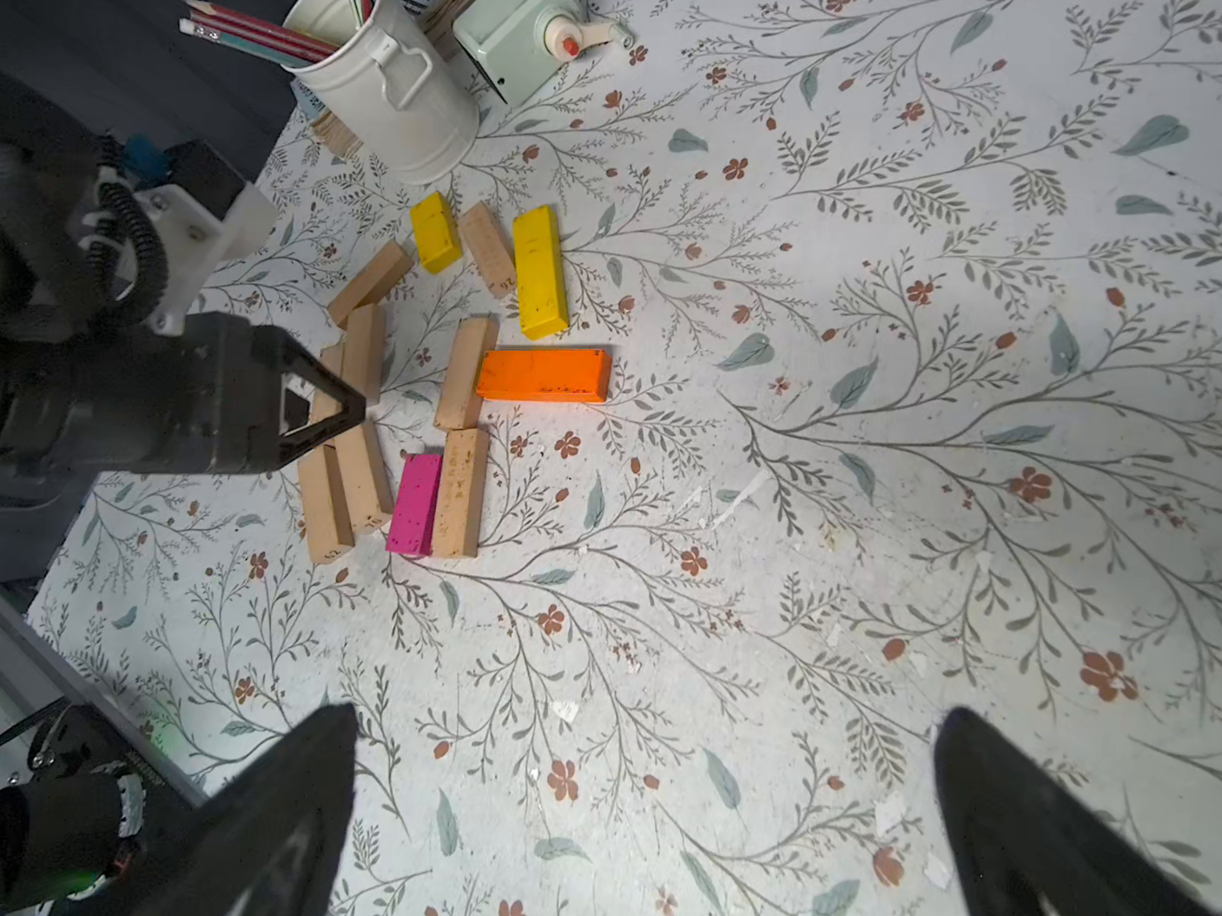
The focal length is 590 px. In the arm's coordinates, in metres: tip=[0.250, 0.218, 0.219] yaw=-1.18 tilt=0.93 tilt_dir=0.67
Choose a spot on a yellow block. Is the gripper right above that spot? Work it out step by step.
Yellow block: pixel (544, 315)
Going straight down, the gripper lands at: (807, 706)
Offset right in the picture ≈ -0.144 m
Offset up in the picture ≈ 0.215 m
Picture right, in the arm's axes = (cos(yaw), sin(yaw)) = (cos(-1.18), sin(-1.18)) = (0.381, -0.925)
Picture up, in the arm's axes = (-sin(yaw), cos(yaw)) = (0.925, 0.381)
Move = offset right * picture right + offset up * picture up = -0.144 * (0.381, -0.925) + 0.215 * (0.925, 0.381) = (0.144, 0.215) m
Goal = tip + move = (0.250, 0.218) + (0.144, 0.215) = (0.394, 0.433) m
Distance to move = sqrt(0.144^2 + 0.215^2) = 0.259 m
Lined up (within 0.02 m)? 0.259 >= 0.02, so no
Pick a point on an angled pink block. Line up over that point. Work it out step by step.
Angled pink block: pixel (423, 471)
Going straight down, the gripper lands at: (807, 706)
Offset right in the picture ≈ -0.229 m
Offset up in the picture ≈ 0.127 m
Picture right, in the arm's axes = (cos(yaw), sin(yaw)) = (cos(-1.18), sin(-1.18)) = (0.381, -0.925)
Picture up, in the arm's axes = (-sin(yaw), cos(yaw)) = (0.925, 0.381)
Move = offset right * picture right + offset up * picture up = -0.229 * (0.381, -0.925) + 0.127 * (0.925, 0.381) = (0.030, 0.260) m
Goal = tip + move = (0.250, 0.218) + (0.030, 0.260) = (0.280, 0.478) m
Distance to move = sqrt(0.030^2 + 0.260^2) = 0.262 m
Lined up before moving (within 0.02 m)? 0.262 >= 0.02, so no
